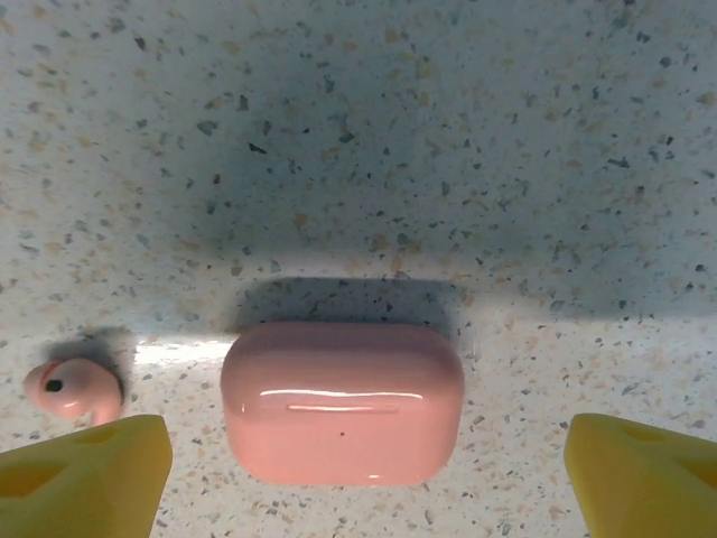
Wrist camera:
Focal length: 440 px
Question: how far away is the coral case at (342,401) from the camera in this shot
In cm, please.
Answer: around 10 cm

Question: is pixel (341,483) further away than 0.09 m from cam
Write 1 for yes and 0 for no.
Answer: 1

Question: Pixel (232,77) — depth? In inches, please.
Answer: around 4 in

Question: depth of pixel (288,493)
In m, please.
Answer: around 0.14 m

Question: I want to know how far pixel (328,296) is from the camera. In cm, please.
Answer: around 11 cm

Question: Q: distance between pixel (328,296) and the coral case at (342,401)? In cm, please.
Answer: around 3 cm

